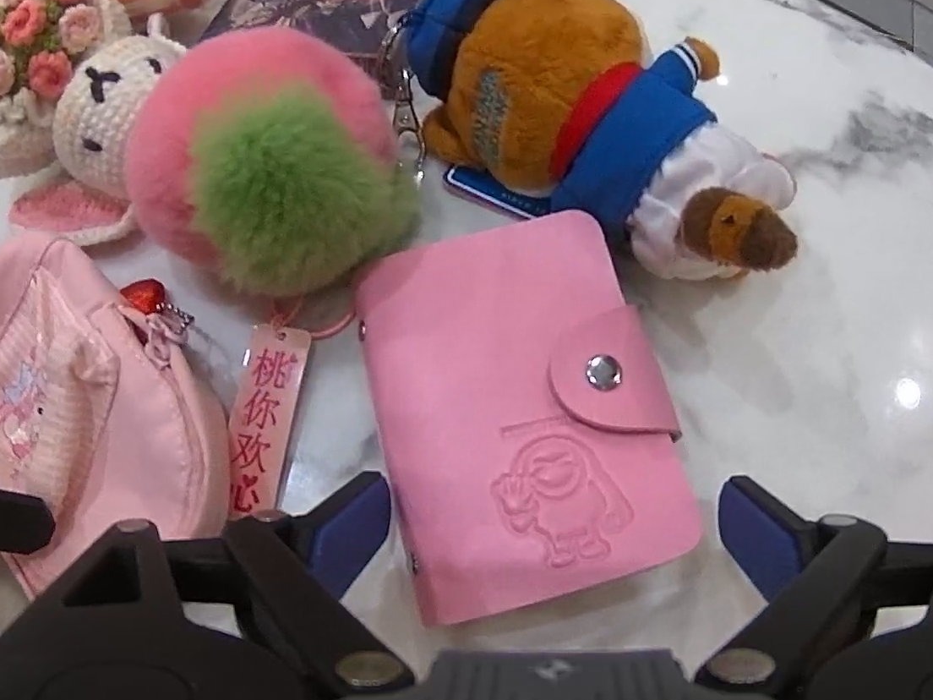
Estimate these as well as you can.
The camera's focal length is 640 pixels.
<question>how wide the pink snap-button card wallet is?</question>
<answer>7.7cm</answer>
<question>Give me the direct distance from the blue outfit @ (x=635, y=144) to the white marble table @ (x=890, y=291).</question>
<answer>12.2cm</answer>
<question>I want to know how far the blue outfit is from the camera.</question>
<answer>16.4cm</answer>
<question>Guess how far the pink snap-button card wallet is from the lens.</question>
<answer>16.1cm</answer>
